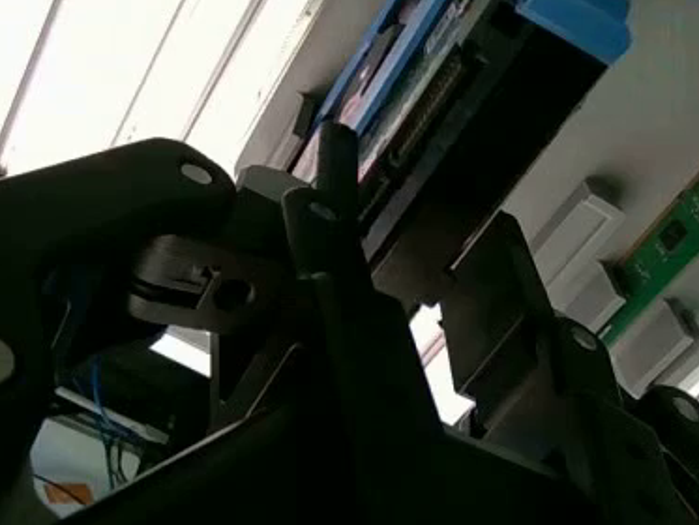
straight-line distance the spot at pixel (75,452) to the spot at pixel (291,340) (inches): 54.5
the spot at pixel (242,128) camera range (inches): 11.4
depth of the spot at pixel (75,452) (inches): 53.1
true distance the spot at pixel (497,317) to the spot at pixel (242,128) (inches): 7.1
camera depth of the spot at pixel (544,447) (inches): 4.1
